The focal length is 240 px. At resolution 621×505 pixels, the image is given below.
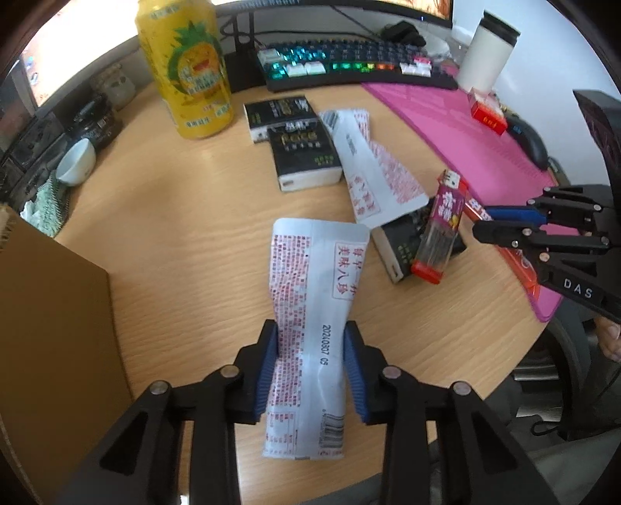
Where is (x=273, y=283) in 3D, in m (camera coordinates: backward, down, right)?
(-0.124, 0.011, -0.019)

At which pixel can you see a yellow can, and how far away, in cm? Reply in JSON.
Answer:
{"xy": [190, 74], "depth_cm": 12.4}

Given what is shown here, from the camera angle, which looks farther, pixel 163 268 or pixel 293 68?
pixel 293 68

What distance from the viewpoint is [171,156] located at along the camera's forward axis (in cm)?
18.4

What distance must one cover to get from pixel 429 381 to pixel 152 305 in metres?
0.195

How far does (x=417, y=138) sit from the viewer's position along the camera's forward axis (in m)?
0.199

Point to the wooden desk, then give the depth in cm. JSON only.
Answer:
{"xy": [194, 241], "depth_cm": 15.6}

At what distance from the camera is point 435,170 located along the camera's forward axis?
0.184 metres

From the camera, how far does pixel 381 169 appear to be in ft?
0.458

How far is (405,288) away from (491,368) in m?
0.100

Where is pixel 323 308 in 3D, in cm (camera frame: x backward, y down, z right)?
(-11.9, 2.4, 0.7)

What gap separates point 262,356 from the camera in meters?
0.087

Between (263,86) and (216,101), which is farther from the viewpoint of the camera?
(263,86)

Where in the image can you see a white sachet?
(311, 272)

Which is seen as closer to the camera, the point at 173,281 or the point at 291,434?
the point at 291,434

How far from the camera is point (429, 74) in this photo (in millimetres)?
228

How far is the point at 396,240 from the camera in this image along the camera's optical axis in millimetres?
139

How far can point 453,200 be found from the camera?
0.447 ft

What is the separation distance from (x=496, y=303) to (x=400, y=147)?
0.524ft

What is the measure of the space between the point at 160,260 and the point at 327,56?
0.884ft
